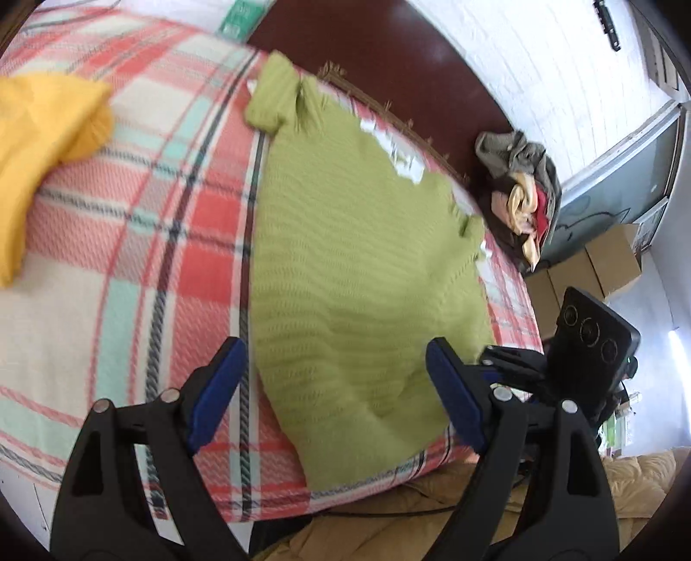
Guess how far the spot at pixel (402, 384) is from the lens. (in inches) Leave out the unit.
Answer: 7.6
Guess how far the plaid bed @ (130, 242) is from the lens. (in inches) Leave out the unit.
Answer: 4.8
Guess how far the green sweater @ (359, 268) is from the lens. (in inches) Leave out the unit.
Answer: 8.8
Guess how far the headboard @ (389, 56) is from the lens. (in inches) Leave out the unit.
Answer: 15.3
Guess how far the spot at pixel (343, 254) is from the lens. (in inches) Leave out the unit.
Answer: 8.6
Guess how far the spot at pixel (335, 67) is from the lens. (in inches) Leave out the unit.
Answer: 16.1
